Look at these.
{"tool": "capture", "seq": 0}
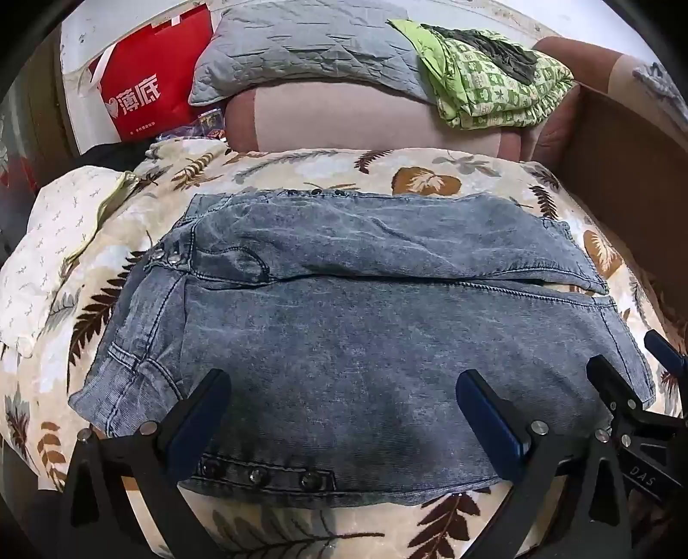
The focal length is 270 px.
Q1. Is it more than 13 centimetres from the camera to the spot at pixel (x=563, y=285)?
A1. Yes.

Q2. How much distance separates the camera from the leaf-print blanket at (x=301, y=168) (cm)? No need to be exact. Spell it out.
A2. Forty-three centimetres.

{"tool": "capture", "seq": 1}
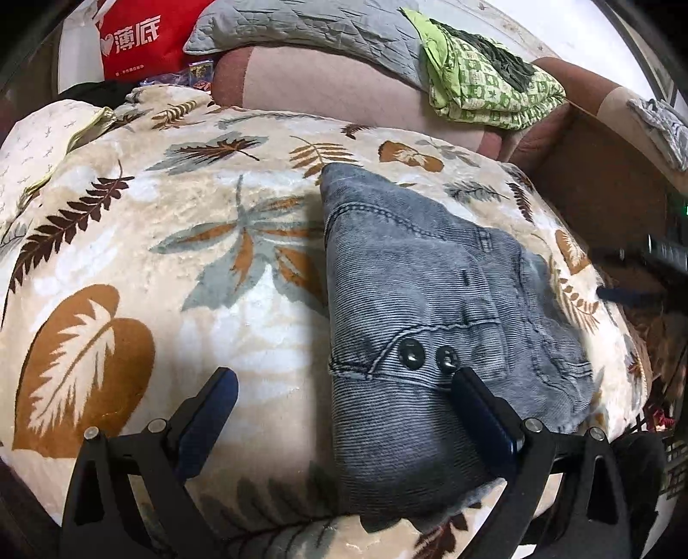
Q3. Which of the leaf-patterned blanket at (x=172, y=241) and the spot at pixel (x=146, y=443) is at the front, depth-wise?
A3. The spot at pixel (x=146, y=443).

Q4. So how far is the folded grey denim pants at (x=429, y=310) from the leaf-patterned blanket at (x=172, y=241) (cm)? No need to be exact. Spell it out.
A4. Nineteen centimetres.

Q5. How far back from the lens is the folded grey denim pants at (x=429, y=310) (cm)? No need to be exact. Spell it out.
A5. Twelve centimetres.

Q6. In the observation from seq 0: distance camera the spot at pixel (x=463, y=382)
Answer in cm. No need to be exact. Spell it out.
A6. Ten centimetres.

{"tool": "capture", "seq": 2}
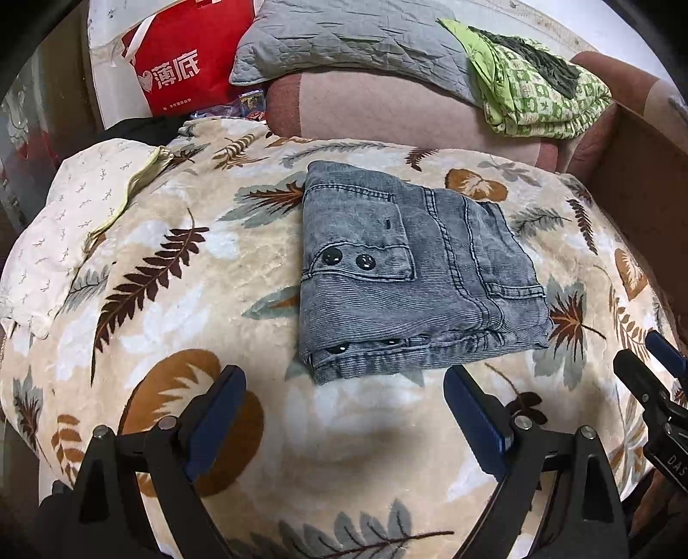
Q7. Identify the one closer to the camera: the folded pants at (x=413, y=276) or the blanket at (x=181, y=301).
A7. The folded pants.

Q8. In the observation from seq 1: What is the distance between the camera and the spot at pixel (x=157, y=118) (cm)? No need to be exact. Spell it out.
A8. Twenty-nine centimetres.

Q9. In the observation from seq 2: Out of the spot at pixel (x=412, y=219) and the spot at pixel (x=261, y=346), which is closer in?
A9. The spot at pixel (x=261, y=346).

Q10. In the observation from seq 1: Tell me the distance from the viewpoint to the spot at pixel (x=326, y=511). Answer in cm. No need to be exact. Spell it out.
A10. Ten centimetres.

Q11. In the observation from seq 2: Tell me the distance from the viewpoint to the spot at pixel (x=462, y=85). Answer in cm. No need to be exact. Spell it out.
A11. Forty-one centimetres.

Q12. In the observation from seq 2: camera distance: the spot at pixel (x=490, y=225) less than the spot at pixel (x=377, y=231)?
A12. No.

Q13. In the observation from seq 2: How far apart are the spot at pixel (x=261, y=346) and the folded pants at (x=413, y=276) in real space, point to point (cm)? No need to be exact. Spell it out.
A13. Thirteen centimetres.

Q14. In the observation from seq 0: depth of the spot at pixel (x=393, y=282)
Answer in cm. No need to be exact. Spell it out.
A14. Twenty-five centimetres.

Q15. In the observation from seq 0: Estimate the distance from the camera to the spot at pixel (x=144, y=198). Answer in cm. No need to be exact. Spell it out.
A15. Thirty-two centimetres.

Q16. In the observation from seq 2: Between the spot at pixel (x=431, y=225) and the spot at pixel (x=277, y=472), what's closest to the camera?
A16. The spot at pixel (x=277, y=472).

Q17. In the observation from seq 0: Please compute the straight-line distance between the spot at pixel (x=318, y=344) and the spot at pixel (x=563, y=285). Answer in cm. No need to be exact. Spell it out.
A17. Thirty centimetres.

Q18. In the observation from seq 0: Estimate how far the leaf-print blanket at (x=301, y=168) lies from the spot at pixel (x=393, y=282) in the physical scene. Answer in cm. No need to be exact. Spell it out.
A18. Thirty-one centimetres.

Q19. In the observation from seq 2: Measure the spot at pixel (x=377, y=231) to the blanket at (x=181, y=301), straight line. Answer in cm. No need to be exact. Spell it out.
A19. Nineteen centimetres.

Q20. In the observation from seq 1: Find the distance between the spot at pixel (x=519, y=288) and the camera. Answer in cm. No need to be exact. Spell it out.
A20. Seventeen centimetres.

